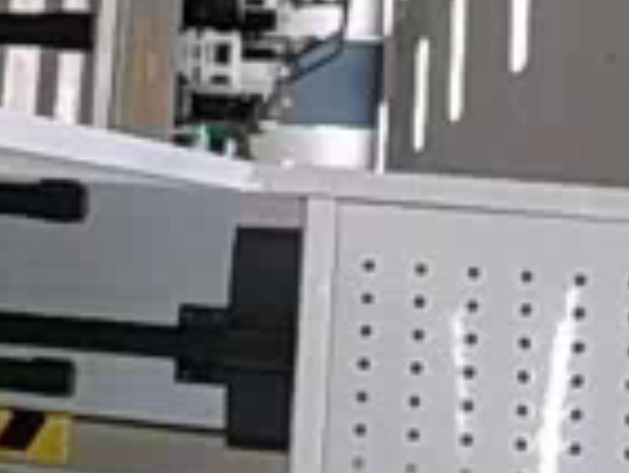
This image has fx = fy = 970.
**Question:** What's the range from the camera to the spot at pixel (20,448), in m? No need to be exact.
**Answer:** roughly 2.1 m

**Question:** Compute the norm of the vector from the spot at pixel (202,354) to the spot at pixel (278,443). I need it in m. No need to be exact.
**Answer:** roughly 0.2 m

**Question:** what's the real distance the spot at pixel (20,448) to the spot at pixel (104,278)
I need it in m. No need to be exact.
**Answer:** roughly 0.4 m

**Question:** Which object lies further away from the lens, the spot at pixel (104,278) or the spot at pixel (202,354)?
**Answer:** the spot at pixel (104,278)

